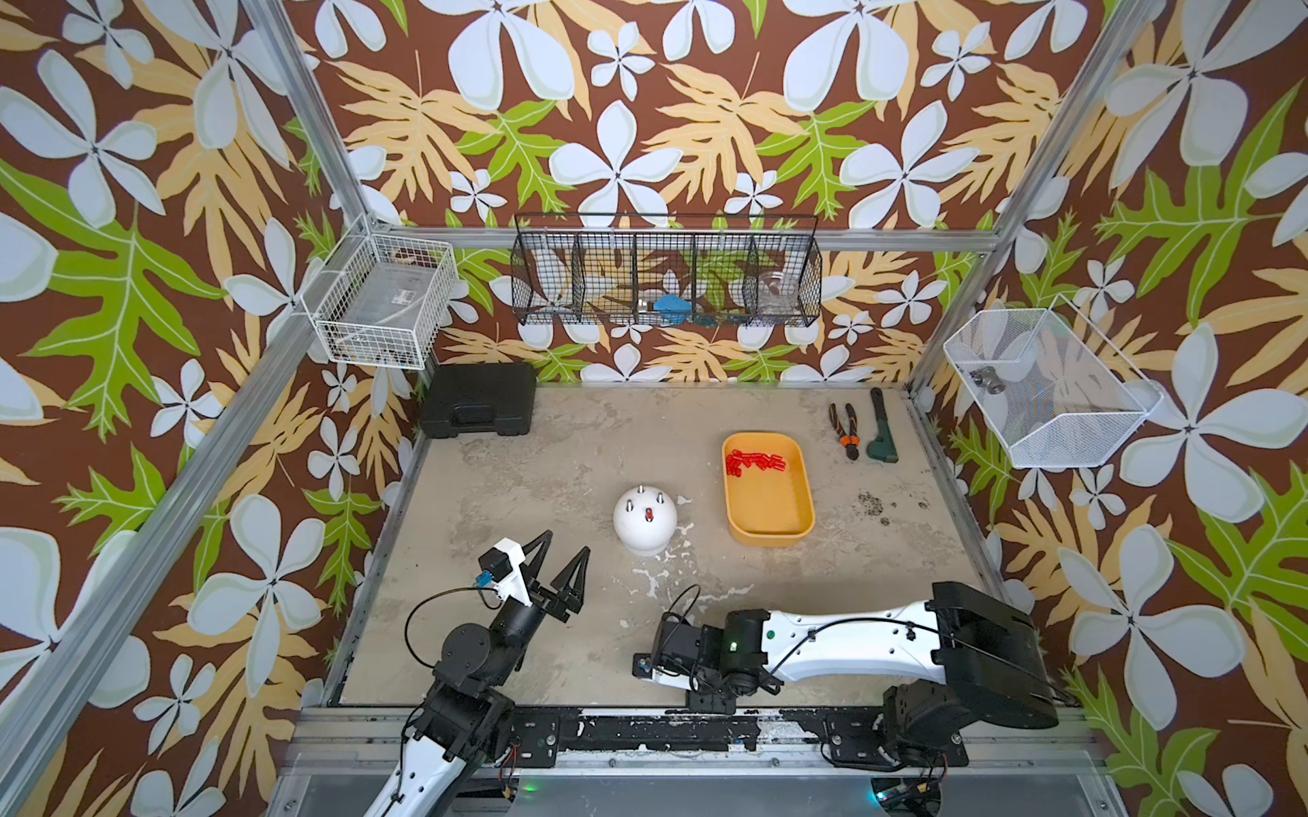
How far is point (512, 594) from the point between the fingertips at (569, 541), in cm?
11.1
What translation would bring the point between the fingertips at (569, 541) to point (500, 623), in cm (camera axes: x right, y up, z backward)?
-7.8, -9.2, 7.4
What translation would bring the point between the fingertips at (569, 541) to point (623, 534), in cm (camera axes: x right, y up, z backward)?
7.0, -2.4, -17.2
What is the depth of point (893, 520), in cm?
100.2
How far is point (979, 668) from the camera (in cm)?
42.0
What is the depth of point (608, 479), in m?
1.063
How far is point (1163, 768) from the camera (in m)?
0.651
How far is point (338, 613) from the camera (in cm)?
87.9
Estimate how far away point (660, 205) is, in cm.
91.3
